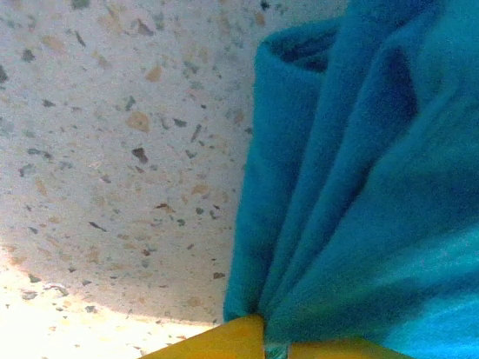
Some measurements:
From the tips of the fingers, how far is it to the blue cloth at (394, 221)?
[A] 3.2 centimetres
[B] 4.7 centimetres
B
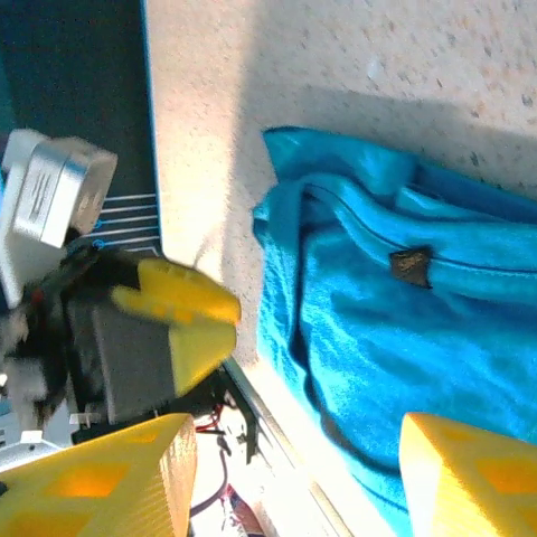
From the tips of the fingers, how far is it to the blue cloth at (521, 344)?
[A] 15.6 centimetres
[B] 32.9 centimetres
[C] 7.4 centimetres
C
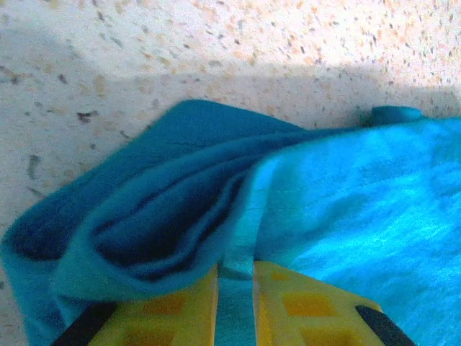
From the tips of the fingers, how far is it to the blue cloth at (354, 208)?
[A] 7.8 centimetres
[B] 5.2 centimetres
B
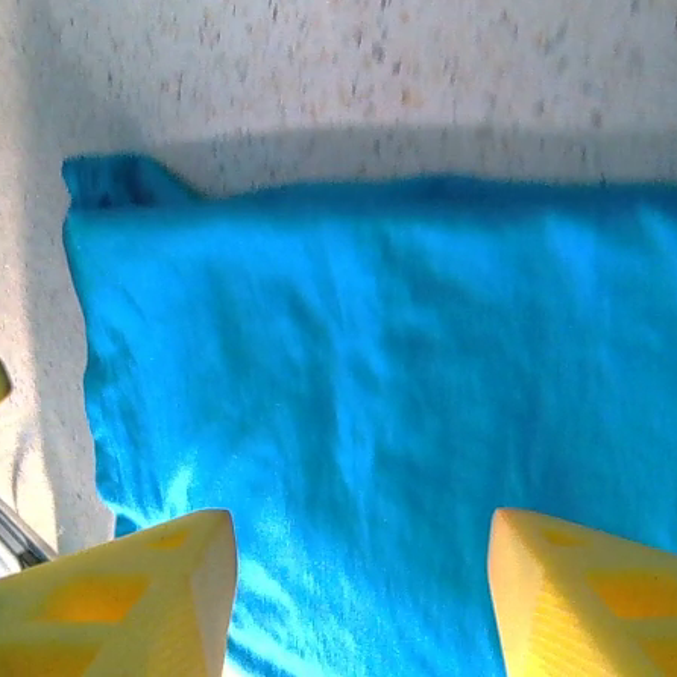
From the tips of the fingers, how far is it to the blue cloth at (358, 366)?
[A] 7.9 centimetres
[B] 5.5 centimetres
A
